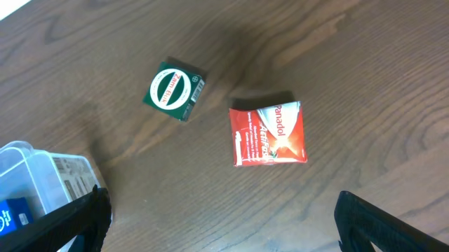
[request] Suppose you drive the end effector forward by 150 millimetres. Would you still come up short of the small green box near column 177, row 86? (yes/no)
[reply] yes
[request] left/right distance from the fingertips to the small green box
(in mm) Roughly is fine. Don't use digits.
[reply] left sixty millimetres
